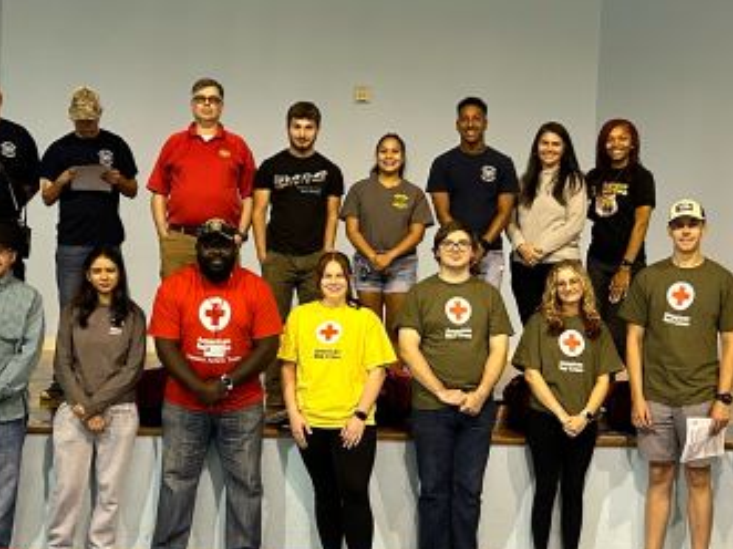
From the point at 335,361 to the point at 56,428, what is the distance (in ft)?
3.98

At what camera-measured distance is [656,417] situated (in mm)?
5572

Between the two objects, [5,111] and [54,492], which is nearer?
[54,492]

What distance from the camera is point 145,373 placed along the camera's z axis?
18.9 feet

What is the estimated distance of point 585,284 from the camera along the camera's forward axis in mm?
5535

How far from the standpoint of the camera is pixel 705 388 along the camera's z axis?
18.0 feet

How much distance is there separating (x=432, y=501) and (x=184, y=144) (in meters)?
2.10

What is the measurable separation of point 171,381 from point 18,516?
98 centimetres

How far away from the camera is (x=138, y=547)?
5635 mm

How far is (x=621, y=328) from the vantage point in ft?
19.6

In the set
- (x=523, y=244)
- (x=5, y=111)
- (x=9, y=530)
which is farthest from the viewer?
(x=5, y=111)

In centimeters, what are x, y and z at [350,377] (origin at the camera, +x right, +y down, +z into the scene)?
(-7, 43, 532)

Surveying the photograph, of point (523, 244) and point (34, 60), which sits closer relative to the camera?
point (523, 244)

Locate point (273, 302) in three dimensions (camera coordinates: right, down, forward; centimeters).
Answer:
(-39, 12, 537)

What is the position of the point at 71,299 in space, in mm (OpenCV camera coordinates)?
(-1238, 107, 5343)

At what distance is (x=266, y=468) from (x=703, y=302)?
2.02 metres

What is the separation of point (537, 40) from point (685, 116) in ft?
4.35

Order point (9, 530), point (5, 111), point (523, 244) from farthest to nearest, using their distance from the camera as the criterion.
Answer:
point (5, 111), point (523, 244), point (9, 530)

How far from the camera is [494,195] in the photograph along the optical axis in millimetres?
6507

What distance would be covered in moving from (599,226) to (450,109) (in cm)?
400

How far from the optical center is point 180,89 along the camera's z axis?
9.90m

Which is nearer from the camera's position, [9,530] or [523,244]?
[9,530]

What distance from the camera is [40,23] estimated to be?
9804 millimetres
